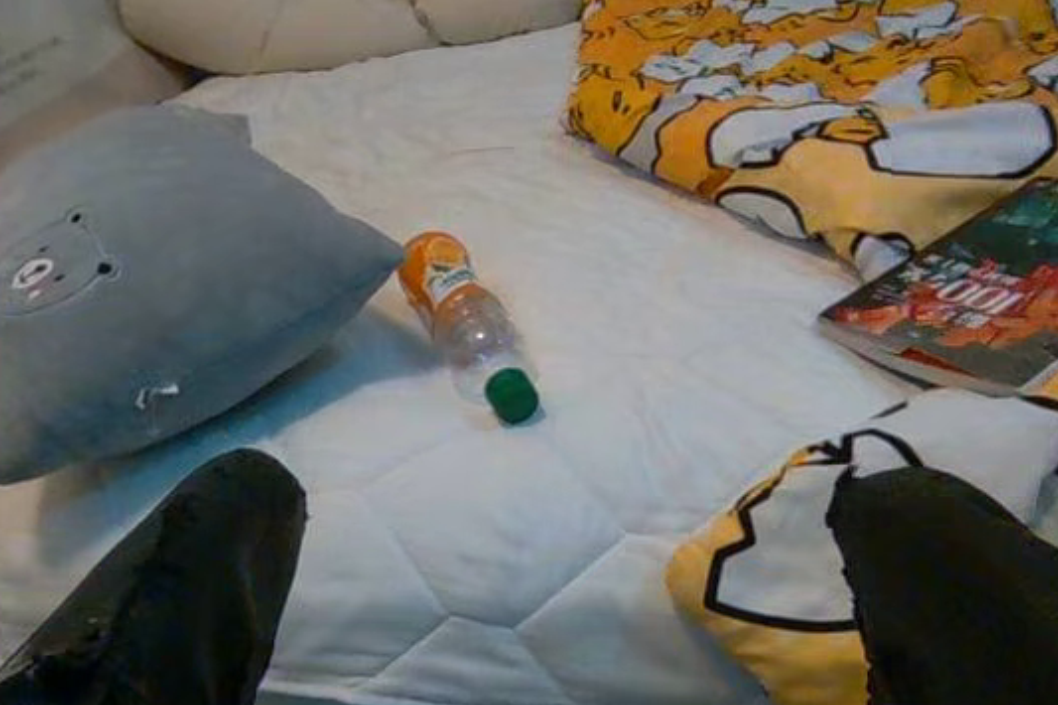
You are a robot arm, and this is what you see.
If the pillow at pixel (159, 273) were picked up and set down at the book, it would have traveled across the image to the right.
Carrying the book to the bottle means a horizontal move to the left in the frame.
